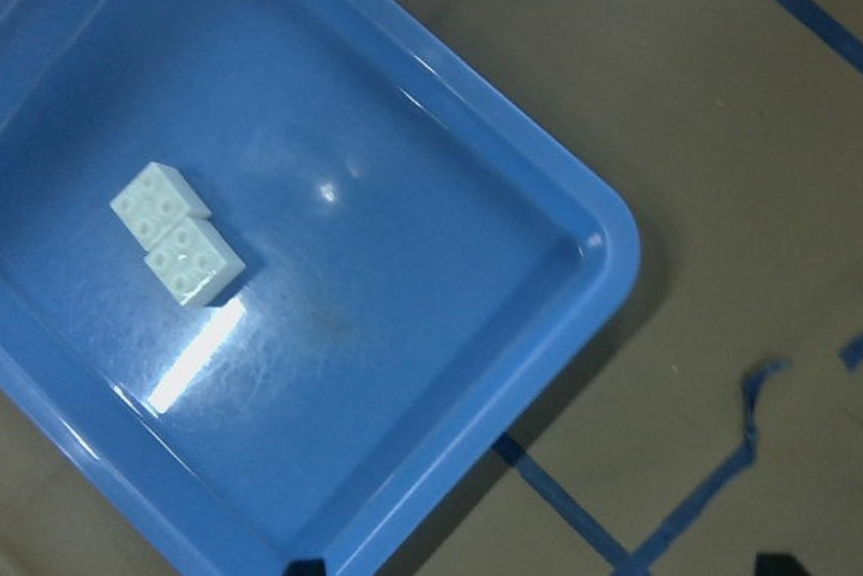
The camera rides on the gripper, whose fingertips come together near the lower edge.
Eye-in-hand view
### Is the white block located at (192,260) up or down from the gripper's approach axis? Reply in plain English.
In gripper coordinates, pointing straight at the white block located at (192,260) requires the gripper to move up.

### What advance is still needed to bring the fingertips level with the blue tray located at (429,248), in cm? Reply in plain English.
Counting only the direction the gripper points, the blue tray located at (429,248) is ahead of the jaw tips by 18.9 cm.

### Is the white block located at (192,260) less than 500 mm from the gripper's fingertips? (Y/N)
Y

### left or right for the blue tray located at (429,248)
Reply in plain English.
Aligning the TCP with the blue tray located at (429,248) requires a shift to the left.

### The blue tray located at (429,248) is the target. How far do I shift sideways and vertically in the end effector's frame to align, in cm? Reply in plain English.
To center the blue tray located at (429,248) on the tool axis, the gripper moves 3.9 cm left and 7.2 cm up.

